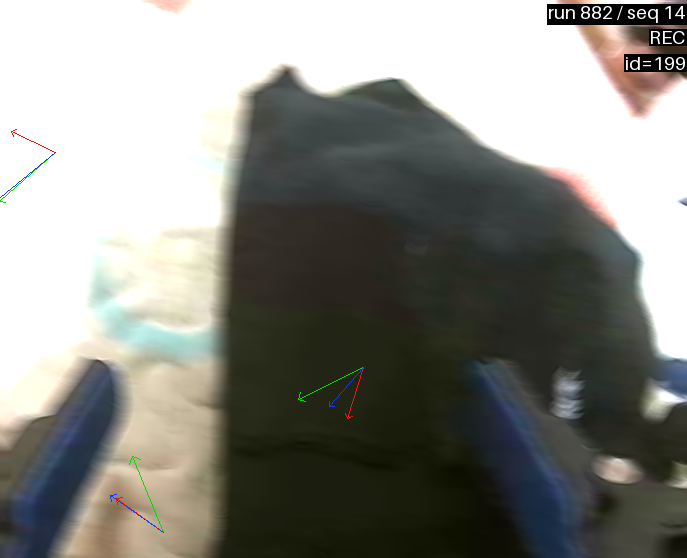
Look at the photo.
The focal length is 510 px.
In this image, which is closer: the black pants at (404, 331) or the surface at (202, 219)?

the black pants at (404, 331)

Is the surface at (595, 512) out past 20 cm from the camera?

no

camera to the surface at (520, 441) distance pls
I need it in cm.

9.0 cm

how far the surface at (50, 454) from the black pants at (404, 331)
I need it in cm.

8.9 cm

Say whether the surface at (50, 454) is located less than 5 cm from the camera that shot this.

no

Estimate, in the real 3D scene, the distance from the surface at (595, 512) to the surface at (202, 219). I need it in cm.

15.3 cm

